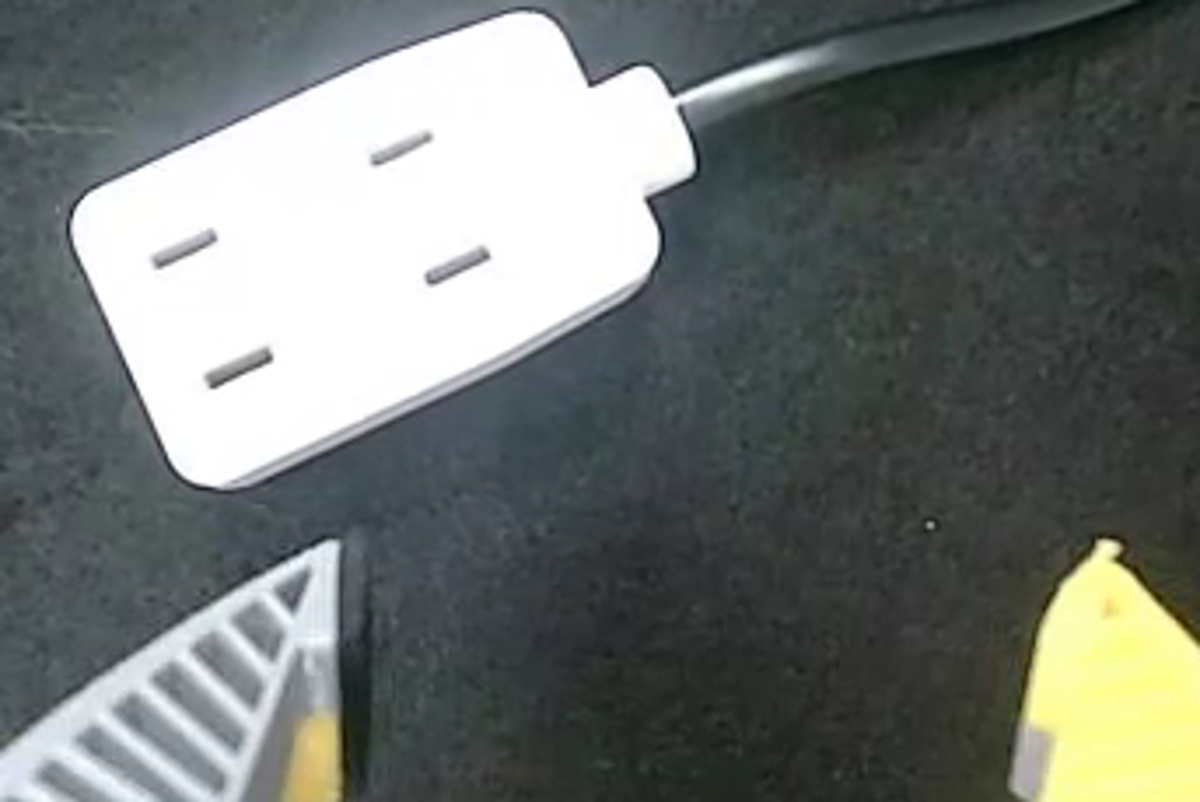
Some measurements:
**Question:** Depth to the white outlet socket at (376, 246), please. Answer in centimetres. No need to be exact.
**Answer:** Roughly 14 centimetres.

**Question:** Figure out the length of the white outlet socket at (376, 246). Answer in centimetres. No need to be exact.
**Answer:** Roughly 6 centimetres.

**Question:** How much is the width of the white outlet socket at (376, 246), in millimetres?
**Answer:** Around 31 millimetres across.

